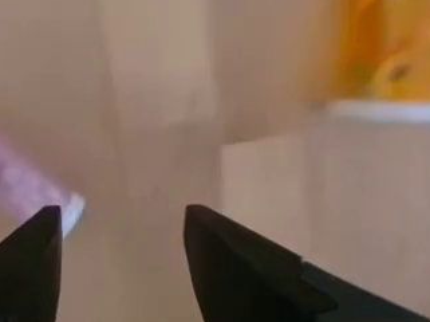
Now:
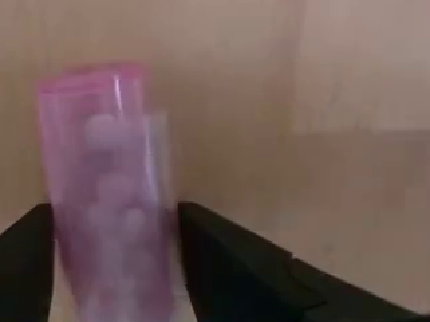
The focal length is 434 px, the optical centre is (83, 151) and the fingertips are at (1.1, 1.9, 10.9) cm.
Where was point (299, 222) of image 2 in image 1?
[133, 180]
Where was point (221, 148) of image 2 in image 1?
[82, 144]
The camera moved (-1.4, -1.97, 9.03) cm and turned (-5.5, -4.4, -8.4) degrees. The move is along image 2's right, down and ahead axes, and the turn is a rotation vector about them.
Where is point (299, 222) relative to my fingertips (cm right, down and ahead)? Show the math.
In image 1: (133, 180)
Lens distortion: small
Corrected for the turn = (133, 180) rotated by (5.5, 4.4, 8.4) degrees = (165, 148)
Disparity in x = 165 - 299 = -134 px
Pixels from centre = 165 - 83 = 82 px
Depth = (focal length * move right - pixels from centre * move ahead) / disparity = (434 * (-1.4) - 82 * 9.03) / (-134) = (-607.6 - 740.46) / (-134) = -1348.06 / (-134) = 10.1 cm
Right of the camera = (x - centre x) * depth / focal length = (299 - 83) * 10.1 / 434 = 5.0 cm
Down from the camera = (y - centre y) * depth / focal length = (222 - 151) * 10.1 / 434 = 1.7 cm
From the fingertips = (right, down, depth) - fingertips = (5.0, 1.7, 10.1) - (1.1, 1.9, 10.9) = (3.9, -0.2, -0.8) cm
Between the fingers? maybe
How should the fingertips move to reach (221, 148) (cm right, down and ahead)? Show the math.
In image 1: (82, 144)
Lens distortion: small
Corrected for the turn = (82, 144) rotated by (5.5, 4.4, 8.4) degrees = (120, 105)
Disparity in x = 120 - 221 = -101 px
Pixels from centre = 120 - 83 = 37 px
Depth = (focal length * move right - pixels from centre * move ahead) / disparity = (434 * (-1.4) - 37 * 9.03) / (-101) = (-607.6 - 334.11) / (-101) = -941.71 / (-101) = 9.3 cm
Right of the camera = (x - centre x) * depth / focal length = (221 - 83) * 9.3 / 434 = 3.0 cm
Down from the camera = (y - centre y) * depth / focal length = (148 - 151) * 9.3 / 434 = -0.1 cm
From the fingertips = (right, down, depth) - fingertips = (3.0, -0.1, 9.3) - (1.1, 1.9, 10.9) = (1.9, -2.0, -1.6) cm
Between the fingers? no
